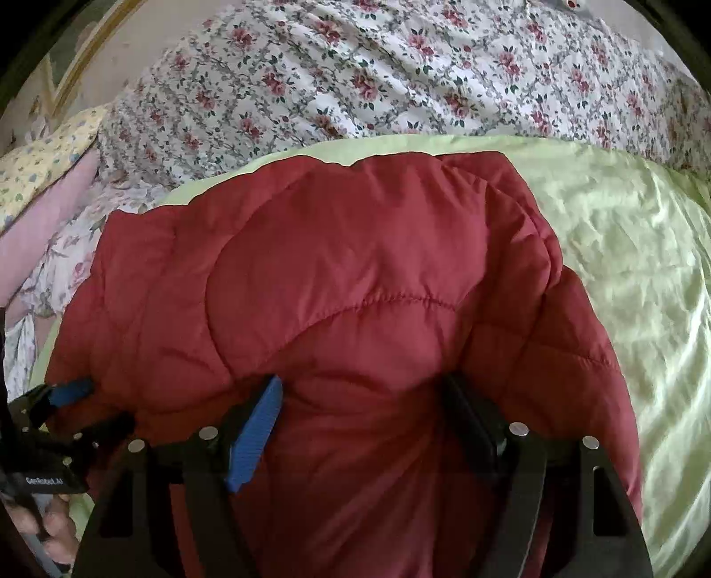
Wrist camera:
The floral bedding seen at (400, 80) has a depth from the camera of 30.1 cm.
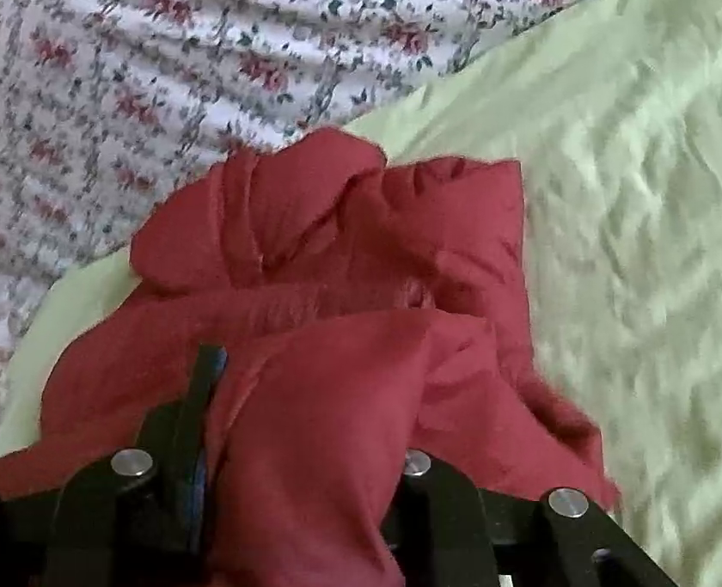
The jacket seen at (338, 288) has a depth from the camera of 30.7 cm.
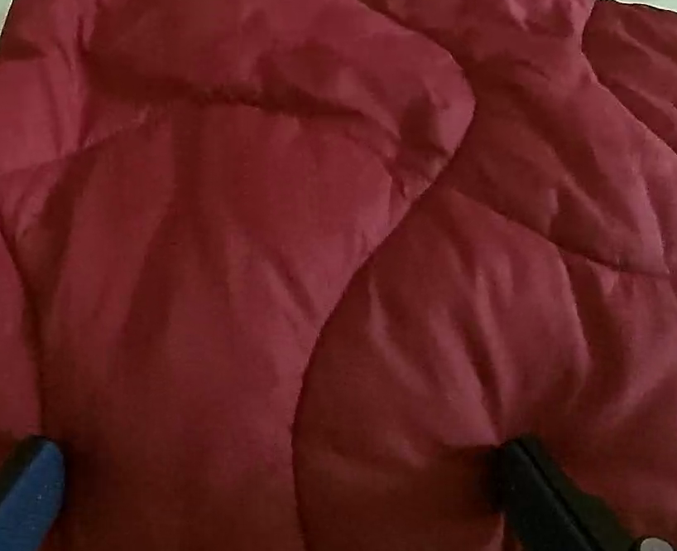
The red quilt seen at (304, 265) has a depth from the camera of 11.6 cm.
